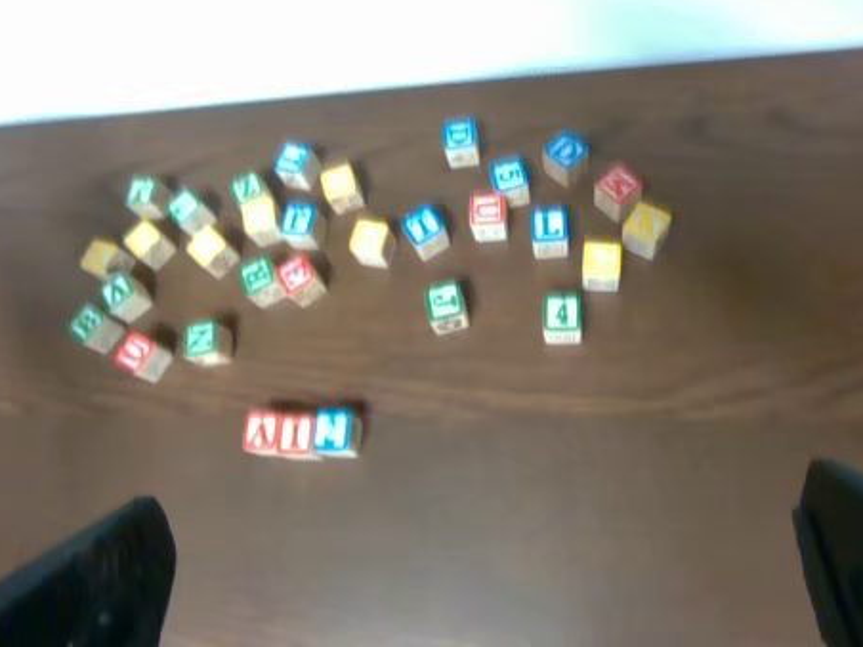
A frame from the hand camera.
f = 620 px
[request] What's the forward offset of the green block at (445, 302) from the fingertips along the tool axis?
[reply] about 400 mm
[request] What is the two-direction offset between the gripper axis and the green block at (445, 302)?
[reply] 18 mm left, then 146 mm down
